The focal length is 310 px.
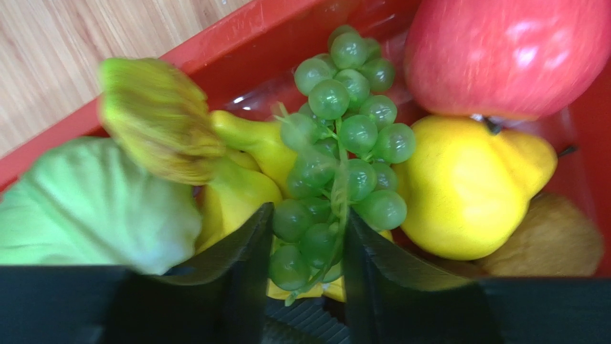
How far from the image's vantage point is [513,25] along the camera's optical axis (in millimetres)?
111

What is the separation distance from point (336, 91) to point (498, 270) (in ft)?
0.410

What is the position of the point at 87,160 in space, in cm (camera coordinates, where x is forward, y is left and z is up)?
(14.8, 10.8, 0.7)

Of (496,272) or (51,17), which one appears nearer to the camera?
(496,272)

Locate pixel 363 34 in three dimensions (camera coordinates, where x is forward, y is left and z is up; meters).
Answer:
(0.180, -0.032, 0.082)

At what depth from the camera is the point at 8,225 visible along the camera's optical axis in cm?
13.6

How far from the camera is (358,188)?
12.9cm

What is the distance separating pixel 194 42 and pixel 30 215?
105mm

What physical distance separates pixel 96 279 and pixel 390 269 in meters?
0.064

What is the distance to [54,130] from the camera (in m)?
0.171

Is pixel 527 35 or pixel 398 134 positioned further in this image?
pixel 398 134

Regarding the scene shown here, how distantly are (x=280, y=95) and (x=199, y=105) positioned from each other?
8.8 centimetres

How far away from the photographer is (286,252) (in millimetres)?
121

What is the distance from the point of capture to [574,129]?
0.179m

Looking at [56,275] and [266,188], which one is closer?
[56,275]

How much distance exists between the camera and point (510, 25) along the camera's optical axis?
11.2cm

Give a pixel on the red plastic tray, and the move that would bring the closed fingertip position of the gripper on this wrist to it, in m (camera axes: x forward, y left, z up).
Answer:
[215, 50], offset (-0.012, 0.041, 0.074)

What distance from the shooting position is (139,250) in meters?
0.143
